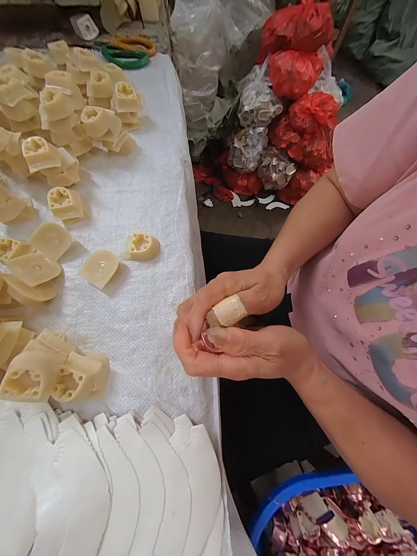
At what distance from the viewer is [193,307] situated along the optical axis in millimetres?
168

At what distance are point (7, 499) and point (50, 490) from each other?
0.040 metres

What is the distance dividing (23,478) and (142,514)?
11.3 centimetres

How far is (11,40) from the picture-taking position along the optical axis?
1.513ft

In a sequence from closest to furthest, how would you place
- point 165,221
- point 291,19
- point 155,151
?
1. point 165,221
2. point 155,151
3. point 291,19

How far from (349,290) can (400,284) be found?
0.044m

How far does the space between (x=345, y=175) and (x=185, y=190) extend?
0.220 m

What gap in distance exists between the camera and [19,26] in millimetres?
443

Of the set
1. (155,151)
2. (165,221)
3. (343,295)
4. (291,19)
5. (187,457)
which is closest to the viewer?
(187,457)

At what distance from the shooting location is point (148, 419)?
0.207 metres

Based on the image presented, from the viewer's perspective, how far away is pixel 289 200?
1.172 metres

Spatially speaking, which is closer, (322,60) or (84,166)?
(84,166)

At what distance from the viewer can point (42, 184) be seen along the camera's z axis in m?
0.321

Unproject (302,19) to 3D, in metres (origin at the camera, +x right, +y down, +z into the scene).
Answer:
(0.382, -1.046, 0.808)

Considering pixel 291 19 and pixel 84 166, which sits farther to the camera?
pixel 291 19

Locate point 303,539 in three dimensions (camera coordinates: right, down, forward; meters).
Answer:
(0.145, 0.400, 0.306)

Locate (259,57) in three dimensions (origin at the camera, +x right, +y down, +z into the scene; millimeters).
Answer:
(258, -1113, 1010)

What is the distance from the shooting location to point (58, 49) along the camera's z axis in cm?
35.1

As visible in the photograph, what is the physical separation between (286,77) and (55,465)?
4.344 ft

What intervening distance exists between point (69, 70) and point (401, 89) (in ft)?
1.552

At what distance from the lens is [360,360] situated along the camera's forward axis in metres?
0.206

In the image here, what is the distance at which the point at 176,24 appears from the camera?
71.5cm

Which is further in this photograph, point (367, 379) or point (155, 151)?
point (155, 151)
